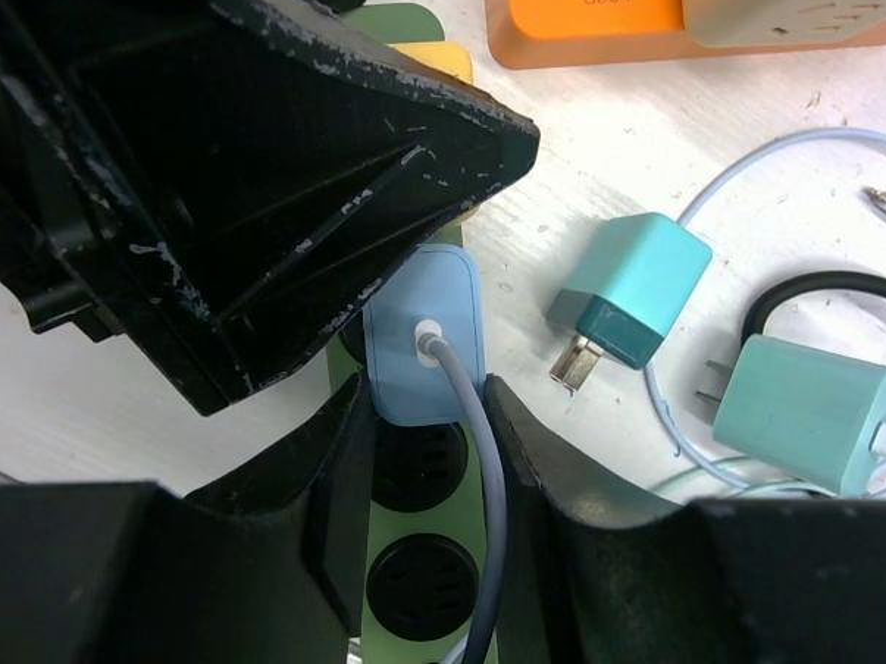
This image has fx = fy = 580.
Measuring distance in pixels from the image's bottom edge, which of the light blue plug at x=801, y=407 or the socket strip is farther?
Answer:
the socket strip
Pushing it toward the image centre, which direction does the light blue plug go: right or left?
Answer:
left
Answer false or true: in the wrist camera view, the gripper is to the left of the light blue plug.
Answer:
true
